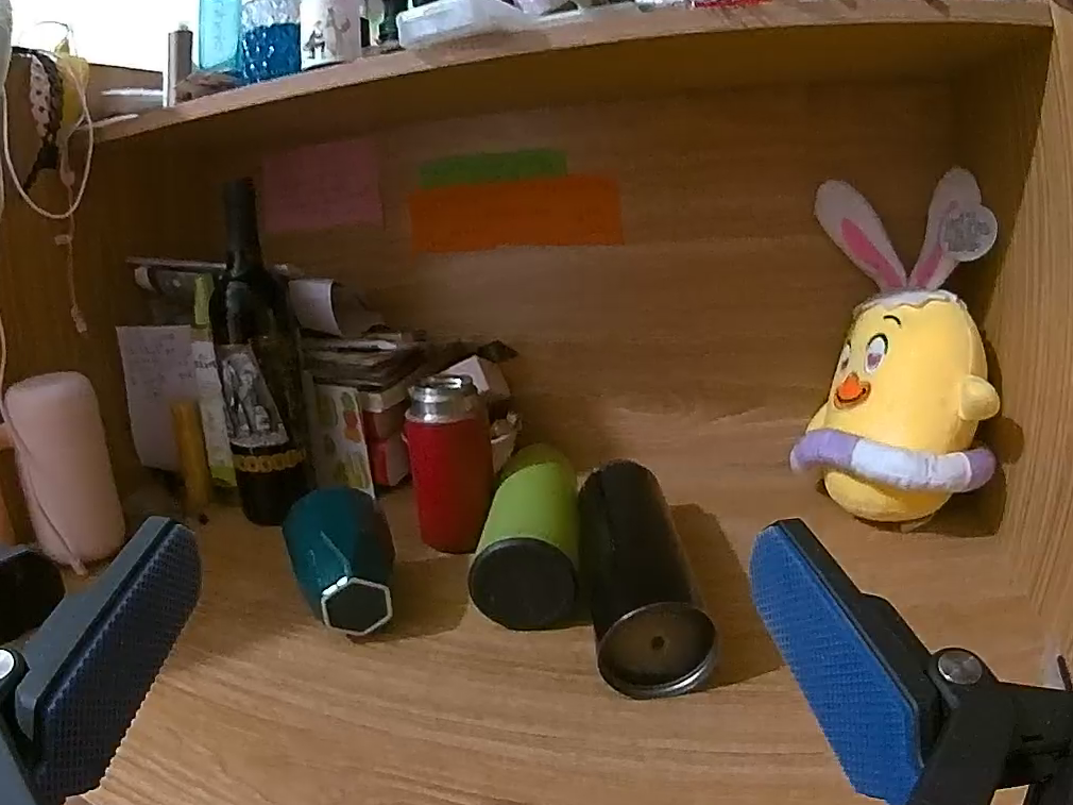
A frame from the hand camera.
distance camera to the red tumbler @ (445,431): 46.3 centimeters
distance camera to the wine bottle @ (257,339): 51.5 centimeters
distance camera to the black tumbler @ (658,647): 30.3 centimeters
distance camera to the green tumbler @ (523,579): 37.1 centimeters
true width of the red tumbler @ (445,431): 5.9 centimeters
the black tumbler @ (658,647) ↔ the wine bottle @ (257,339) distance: 37.8 centimeters
